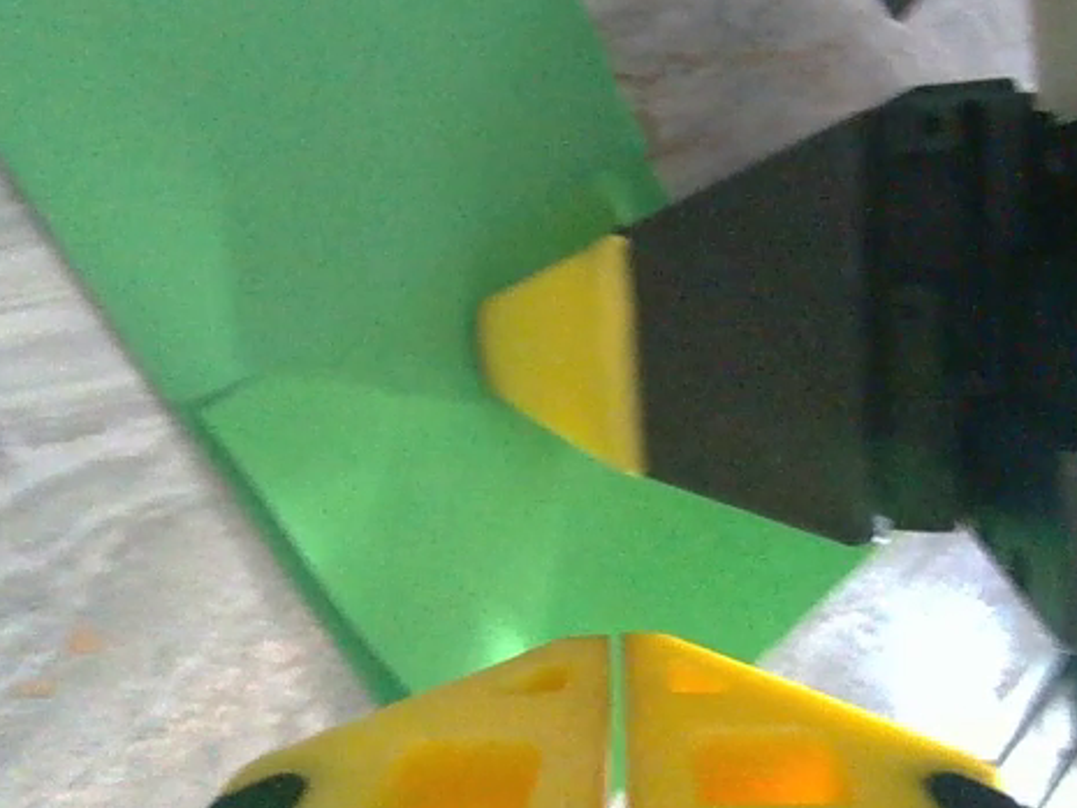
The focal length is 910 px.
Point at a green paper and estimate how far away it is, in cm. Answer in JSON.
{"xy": [267, 40], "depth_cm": 13.6}
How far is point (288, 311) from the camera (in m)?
0.14
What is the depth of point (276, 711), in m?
0.14
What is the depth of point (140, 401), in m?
0.13
